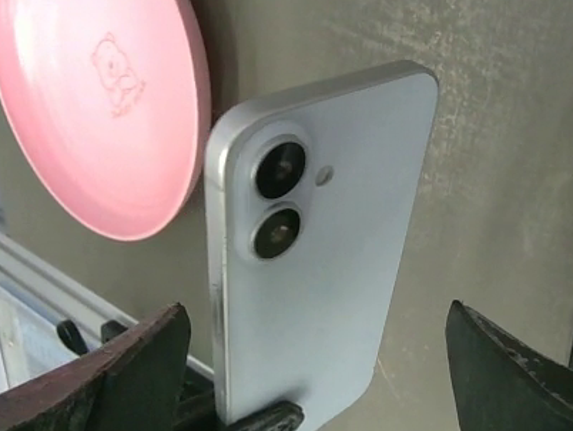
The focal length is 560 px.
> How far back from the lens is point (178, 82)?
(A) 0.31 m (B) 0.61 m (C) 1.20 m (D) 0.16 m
A
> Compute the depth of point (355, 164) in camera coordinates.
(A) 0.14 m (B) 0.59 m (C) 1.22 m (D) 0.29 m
A
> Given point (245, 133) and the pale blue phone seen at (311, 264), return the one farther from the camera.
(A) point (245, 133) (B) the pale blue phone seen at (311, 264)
B
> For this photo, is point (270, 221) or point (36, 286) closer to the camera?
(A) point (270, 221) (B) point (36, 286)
A
